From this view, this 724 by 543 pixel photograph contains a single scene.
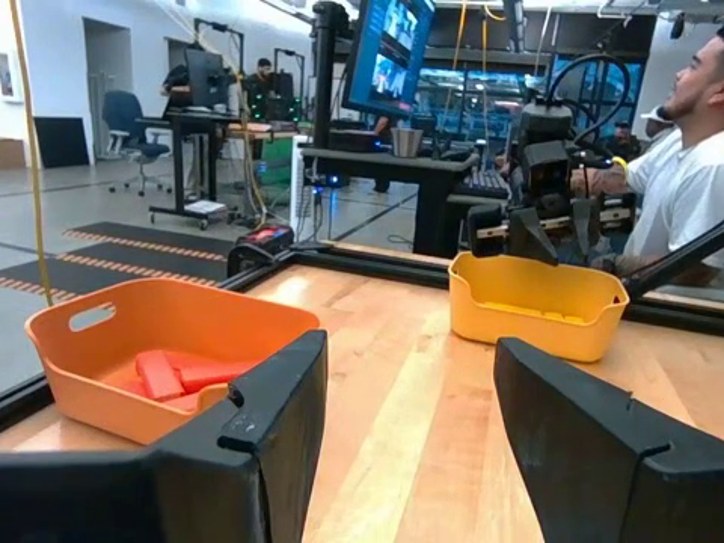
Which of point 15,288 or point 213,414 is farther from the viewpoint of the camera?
point 15,288

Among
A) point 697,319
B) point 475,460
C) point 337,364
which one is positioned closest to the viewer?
point 475,460

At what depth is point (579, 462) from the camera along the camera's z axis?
7.1 centimetres

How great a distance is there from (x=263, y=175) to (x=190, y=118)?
0.918m

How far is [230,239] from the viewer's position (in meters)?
4.051

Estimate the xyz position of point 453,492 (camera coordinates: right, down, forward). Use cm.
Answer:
(6.6, 15.9, 34.7)

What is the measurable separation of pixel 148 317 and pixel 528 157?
17.25 inches

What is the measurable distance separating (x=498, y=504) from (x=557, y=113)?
45.2 centimetres

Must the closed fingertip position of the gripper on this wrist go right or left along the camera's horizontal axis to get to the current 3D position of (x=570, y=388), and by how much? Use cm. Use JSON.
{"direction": "right", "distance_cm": 2.0}

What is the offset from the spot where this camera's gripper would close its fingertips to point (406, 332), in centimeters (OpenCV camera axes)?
(4.2, 5.6, 49.8)

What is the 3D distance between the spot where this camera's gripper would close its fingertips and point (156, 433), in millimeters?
302

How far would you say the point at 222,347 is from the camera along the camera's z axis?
46.8 centimetres

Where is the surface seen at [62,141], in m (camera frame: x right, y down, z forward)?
(-3.394, -1.481, 5.635)

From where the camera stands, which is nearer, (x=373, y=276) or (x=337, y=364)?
(x=337, y=364)

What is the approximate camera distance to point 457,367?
52.9cm

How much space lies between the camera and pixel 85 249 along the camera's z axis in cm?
352.2

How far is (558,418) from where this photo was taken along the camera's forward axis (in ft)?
0.252

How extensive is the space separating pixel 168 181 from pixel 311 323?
5.442 metres

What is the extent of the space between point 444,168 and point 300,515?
126.0 cm

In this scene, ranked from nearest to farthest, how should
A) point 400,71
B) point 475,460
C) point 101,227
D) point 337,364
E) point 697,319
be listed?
1. point 475,460
2. point 337,364
3. point 697,319
4. point 400,71
5. point 101,227

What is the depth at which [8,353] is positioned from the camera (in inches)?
83.91

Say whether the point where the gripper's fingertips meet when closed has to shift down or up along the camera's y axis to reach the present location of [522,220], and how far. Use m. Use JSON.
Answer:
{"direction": "up", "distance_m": 0.077}

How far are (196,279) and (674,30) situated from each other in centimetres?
564.9

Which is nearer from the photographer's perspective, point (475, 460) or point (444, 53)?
point (475, 460)

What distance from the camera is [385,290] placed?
0.749 meters

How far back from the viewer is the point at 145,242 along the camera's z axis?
12.410 feet

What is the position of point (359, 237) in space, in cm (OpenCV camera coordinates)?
(-1.5, -29.0, 420.8)
